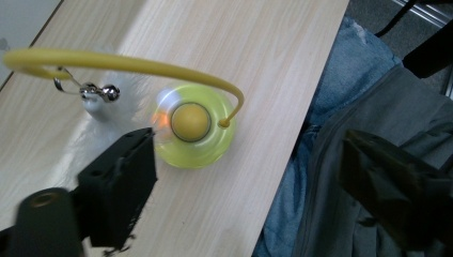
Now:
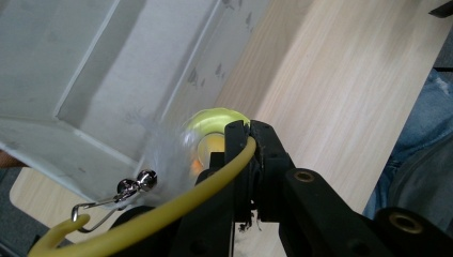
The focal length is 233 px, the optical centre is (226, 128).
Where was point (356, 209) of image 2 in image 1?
[266, 191]
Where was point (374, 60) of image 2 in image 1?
out of view
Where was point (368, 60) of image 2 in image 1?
out of view
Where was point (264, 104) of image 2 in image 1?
[128, 41]
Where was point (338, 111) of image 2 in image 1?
[237, 54]
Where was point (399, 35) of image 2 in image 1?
out of view
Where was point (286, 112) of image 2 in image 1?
[163, 54]
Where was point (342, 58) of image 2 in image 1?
out of view
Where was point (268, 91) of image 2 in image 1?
[135, 22]
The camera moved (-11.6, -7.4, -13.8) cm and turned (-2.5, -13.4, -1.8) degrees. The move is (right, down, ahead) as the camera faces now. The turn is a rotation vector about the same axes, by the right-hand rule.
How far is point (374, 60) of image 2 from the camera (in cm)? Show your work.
In image 1: out of view, so can't triangulate
Depth by eye ~ 41.7 cm
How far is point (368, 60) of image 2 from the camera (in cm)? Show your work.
In image 1: out of view, so can't triangulate
Depth by eye ~ 41.8 cm
